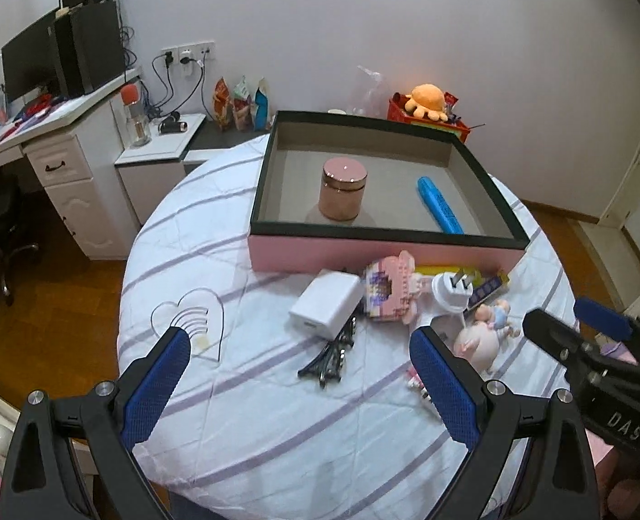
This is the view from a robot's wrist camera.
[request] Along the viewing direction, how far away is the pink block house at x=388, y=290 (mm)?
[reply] 228 mm
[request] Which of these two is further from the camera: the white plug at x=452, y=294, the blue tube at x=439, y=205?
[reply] the blue tube
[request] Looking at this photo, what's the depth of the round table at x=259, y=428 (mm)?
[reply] 166 mm
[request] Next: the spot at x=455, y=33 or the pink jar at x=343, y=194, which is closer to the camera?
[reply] the pink jar at x=343, y=194
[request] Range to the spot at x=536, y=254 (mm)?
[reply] 309 mm
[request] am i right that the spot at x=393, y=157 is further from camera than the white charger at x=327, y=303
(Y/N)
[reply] Y
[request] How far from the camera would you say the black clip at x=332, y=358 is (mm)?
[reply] 200 mm
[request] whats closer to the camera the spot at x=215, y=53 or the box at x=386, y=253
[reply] the box at x=386, y=253
